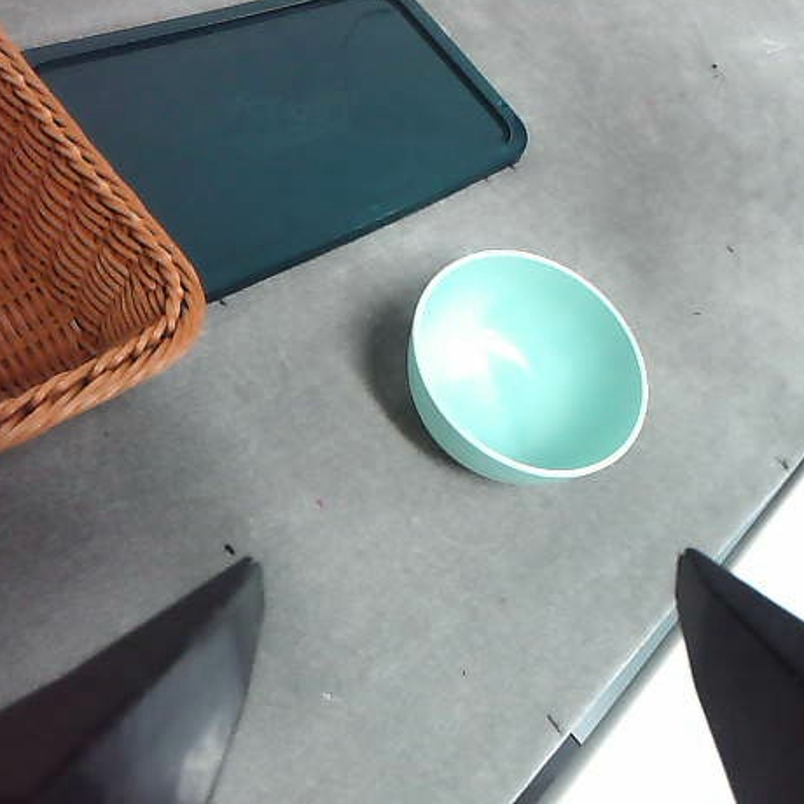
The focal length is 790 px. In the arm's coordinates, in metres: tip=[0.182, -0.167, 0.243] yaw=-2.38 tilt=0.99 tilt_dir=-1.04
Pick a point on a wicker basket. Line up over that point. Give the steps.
Wicker basket: at (88, 292)
Spot straight below the gripper: (286, 781)
Gap right in the picture ~ -0.109 m
Gap up in the picture ~ 0.177 m
Picture right, in the arm's axes = (cos(yaw), sin(yaw)) = (cos(-2.38), sin(-2.38)) = (-0.724, -0.690)
Picture up, in the arm's axes = (-sin(yaw), cos(yaw)) = (0.690, -0.724)
Move = gap right * picture right + gap up * picture up = -0.109 * (-0.724, -0.690) + 0.177 * (0.690, -0.724) = (0.201, -0.053) m
Goal = tip + move = (0.182, -0.167) + (0.201, -0.053) = (0.383, -0.220) m
Length of the move = sqrt(0.201**2 + (-0.053)**2) = 0.208 m
Lined up before the move (within 0.02 m)? 0.208 >= 0.02, so no
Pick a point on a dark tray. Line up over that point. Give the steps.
Dark tray: at (278, 126)
Spot straight below the gripper: (286, 781)
Gap right in the picture ~ -0.047 m
Gap up in the picture ~ 0.326 m
Picture right, in the arm's axes = (cos(yaw), sin(yaw)) = (cos(-2.38), sin(-2.38)) = (-0.724, -0.690)
Picture up, in the arm's axes = (-sin(yaw), cos(yaw)) = (0.690, -0.724)
Move = gap right * picture right + gap up * picture up = -0.047 * (-0.724, -0.690) + 0.326 * (0.690, -0.724) = (0.259, -0.204) m
Goal = tip + move = (0.182, -0.167) + (0.259, -0.204) = (0.441, -0.371) m
Length of the move = sqrt(0.259**2 + (-0.204)**2) = 0.330 m
Lined up before the move (within 0.02 m)? 0.330 >= 0.02, so no
